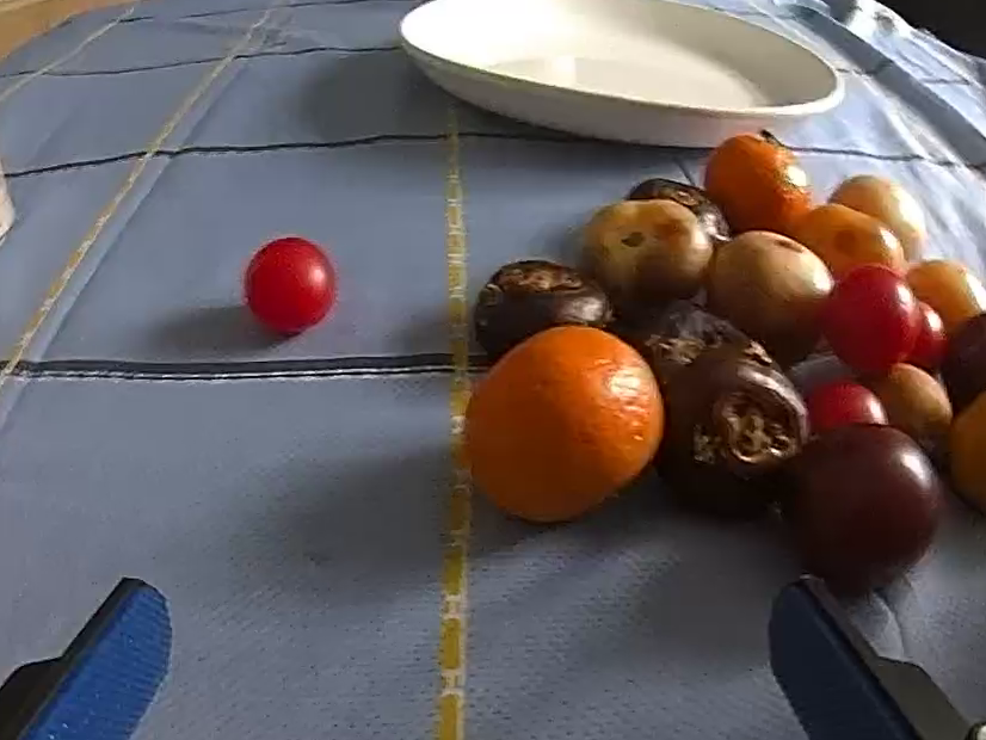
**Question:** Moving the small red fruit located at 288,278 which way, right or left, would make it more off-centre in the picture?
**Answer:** left

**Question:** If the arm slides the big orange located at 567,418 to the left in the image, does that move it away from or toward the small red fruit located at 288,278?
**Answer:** toward

